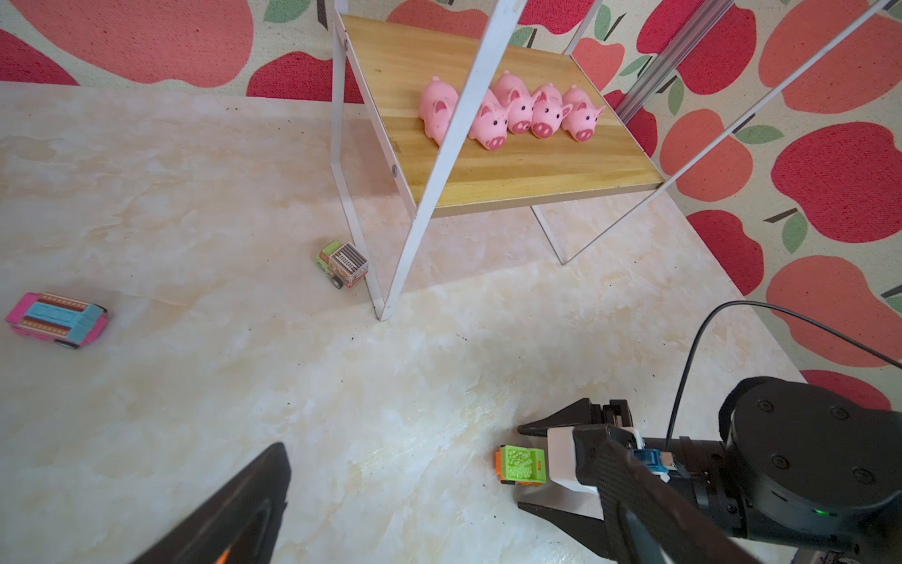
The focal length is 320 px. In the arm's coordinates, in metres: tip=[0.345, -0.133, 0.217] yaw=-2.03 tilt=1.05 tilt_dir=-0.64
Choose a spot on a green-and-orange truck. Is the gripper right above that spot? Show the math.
Green-and-orange truck: pixel (521, 464)
Where the gripper would land: (363, 475)
Offset right in the picture ≈ 0.136 m
Offset up in the picture ≈ 0.008 m
Picture right, in the arm's axes = (cos(yaw), sin(yaw)) = (cos(-2.03), sin(-2.03)) = (-0.443, -0.896)
Picture up, in the arm's axes = (-sin(yaw), cos(yaw)) = (0.896, -0.443)
Move = offset right × picture right + offset up × picture up = 0.136 × (-0.443, -0.896) + 0.008 × (0.896, -0.443) = (-0.053, -0.125) m
New position = tip + move = (0.345, -0.133) + (-0.053, -0.125) = (0.292, -0.258) m
Length of the move = √((-0.053)² + (-0.125)²) = 0.136 m
Lined up (within 0.02 m)? 0.136 ≥ 0.02, so no
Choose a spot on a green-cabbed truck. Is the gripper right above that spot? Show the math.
Green-cabbed truck: pixel (342, 264)
Where the gripper would land: (363, 475)
Offset right in the picture ≈ -0.045 m
Offset up in the picture ≈ 0.164 m
Picture right, in the arm's axes = (cos(yaw), sin(yaw)) = (cos(-2.03), sin(-2.03)) = (-0.443, -0.896)
Picture up, in the arm's axes = (-sin(yaw), cos(yaw)) = (0.896, -0.443)
Move = offset right × picture right + offset up × picture up = -0.045 × (-0.443, -0.896) + 0.164 × (0.896, -0.443) = (0.167, -0.032) m
New position = tip + move = (0.345, -0.133) + (0.167, -0.032) = (0.512, -0.165) m
Length of the move = √(0.167² + (-0.032)²) = 0.170 m
Lined up (within 0.02 m)? 0.170 ≥ 0.02, so no
